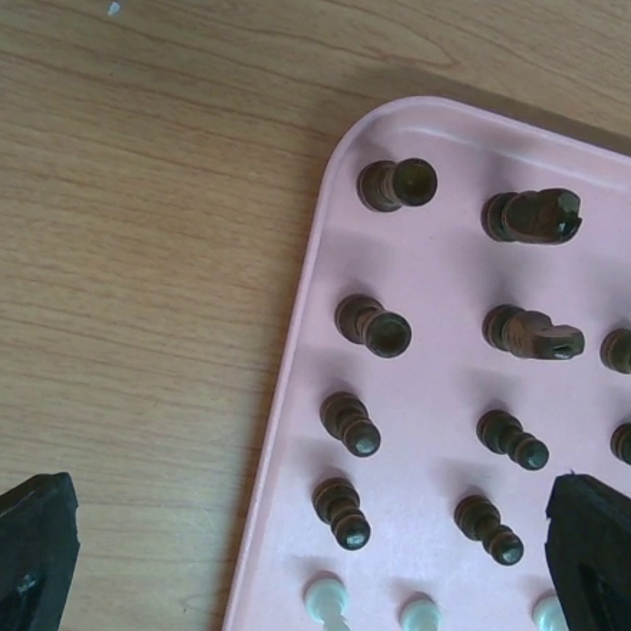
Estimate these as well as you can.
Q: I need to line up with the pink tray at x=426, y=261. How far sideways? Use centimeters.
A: Right 3.9 centimeters.
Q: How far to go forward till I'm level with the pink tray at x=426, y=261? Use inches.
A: 4.3 inches.
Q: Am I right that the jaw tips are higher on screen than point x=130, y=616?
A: Yes.
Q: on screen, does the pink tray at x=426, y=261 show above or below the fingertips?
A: Above.
